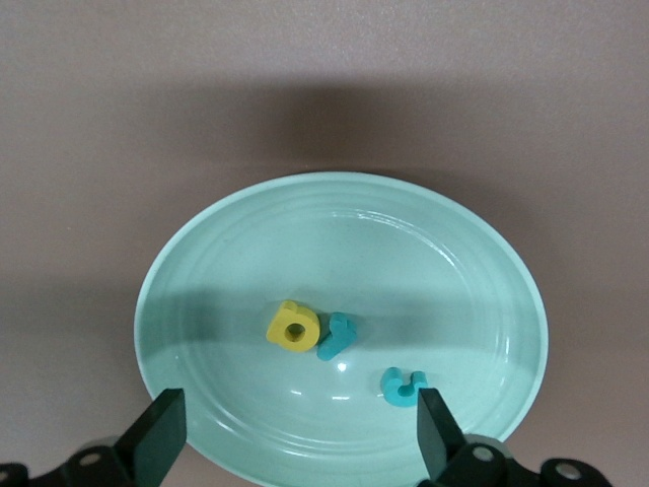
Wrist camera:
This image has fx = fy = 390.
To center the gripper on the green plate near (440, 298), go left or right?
right
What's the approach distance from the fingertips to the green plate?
around 1.4 inches
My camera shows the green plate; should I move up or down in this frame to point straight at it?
up
